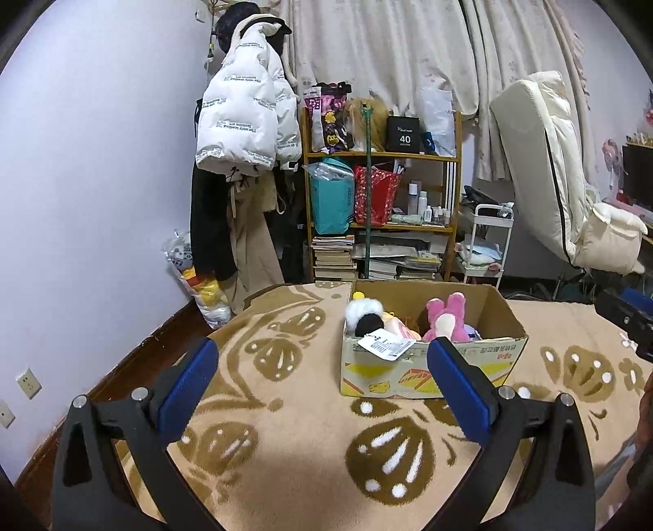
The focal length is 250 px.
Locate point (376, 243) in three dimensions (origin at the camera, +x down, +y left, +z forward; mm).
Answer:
(-112, -259, 1200)

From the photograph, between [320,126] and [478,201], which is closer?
[478,201]

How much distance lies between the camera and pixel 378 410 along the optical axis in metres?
0.291

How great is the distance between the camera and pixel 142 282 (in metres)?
0.900

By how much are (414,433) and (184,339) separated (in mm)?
1201

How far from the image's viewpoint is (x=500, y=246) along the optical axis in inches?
44.51

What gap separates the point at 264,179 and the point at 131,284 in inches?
29.86

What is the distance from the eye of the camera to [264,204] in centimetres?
109.1

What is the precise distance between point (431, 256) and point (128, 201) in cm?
141.4

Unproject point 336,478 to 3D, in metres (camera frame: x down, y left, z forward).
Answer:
(0.236, -0.015, 0.207)

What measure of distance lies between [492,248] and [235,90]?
1257mm

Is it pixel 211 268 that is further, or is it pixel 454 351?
pixel 211 268

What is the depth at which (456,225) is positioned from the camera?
1.027 meters

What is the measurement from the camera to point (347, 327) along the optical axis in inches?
11.40

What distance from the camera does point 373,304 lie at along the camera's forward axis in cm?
29.9

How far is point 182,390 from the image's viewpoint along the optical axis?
0.069 meters

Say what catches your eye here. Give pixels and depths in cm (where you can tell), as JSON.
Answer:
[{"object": "open cardboard box", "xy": [429, 368]}, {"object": "patterned beige blanket", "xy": [286, 449], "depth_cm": 24.5}, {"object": "black-and-white plush", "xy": [365, 317], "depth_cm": 29.1}]

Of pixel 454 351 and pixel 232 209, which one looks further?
pixel 232 209
